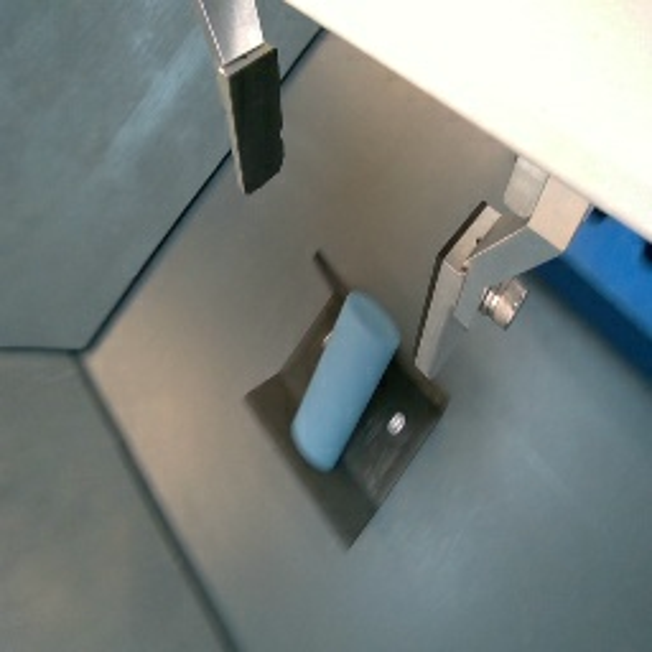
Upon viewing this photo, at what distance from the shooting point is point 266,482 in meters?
0.34

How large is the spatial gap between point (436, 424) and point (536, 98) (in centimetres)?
26.5

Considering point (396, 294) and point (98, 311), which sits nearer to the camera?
point (396, 294)

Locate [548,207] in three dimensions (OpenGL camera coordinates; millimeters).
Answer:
(53, 20, -91)

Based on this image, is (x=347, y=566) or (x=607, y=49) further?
(x=347, y=566)

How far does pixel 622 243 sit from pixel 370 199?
0.19 m

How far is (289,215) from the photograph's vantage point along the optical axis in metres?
0.38

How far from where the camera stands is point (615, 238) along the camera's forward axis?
0.860 ft

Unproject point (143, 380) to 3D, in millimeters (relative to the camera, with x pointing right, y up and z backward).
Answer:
(-173, -41, -392)

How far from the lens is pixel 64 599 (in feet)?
0.99

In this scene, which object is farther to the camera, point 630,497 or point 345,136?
point 345,136

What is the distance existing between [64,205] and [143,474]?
20.9 cm

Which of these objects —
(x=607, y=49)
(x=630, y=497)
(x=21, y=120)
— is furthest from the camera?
(x=21, y=120)

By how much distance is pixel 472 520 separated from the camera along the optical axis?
29.8 cm

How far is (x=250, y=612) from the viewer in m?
0.33

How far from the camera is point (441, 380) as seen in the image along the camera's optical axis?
32.2 centimetres

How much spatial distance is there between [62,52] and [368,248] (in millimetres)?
303

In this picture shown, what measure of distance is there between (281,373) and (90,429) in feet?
0.64

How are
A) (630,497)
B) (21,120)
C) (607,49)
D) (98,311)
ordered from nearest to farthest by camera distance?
(607,49) < (630,497) < (21,120) < (98,311)

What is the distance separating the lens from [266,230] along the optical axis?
38.7cm

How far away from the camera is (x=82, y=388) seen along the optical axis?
400 millimetres

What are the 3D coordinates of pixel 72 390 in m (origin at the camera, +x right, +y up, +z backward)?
(-0.246, -0.049, -0.394)

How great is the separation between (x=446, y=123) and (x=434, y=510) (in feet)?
0.83
